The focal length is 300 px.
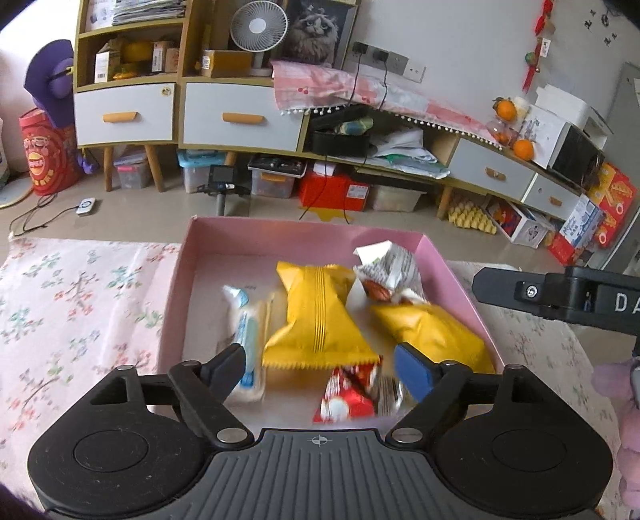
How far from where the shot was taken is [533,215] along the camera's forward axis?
1.166 meters

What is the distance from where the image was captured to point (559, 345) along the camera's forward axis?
0.303 meters

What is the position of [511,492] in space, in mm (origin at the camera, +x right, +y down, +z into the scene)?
(34, 39, 34)

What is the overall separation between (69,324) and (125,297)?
6.2 centimetres

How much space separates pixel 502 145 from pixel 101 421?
1.428 meters

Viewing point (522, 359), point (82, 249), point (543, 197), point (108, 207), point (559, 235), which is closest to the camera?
point (82, 249)

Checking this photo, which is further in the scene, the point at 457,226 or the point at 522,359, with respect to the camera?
the point at 457,226

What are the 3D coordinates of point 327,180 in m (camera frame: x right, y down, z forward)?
(0.022, -0.318, 0.954)

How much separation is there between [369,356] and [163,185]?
38.92 inches

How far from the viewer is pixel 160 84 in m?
0.623

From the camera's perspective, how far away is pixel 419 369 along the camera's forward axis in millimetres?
115

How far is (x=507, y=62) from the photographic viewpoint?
2.886ft

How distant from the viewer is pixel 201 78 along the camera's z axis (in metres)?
0.647

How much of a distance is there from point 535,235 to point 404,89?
98.3cm

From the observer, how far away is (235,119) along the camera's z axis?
29.48 inches

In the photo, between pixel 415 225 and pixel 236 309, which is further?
pixel 415 225

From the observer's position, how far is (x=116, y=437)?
0.047 meters

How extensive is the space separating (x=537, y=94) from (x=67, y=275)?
171.5 cm

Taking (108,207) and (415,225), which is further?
(415,225)

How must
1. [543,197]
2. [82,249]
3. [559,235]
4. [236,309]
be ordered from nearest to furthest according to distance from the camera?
[236,309] → [82,249] → [543,197] → [559,235]

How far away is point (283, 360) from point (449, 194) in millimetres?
1119

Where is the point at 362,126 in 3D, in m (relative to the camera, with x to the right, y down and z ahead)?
(0.123, -0.447, 0.804)

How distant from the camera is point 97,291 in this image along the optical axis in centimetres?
22.0
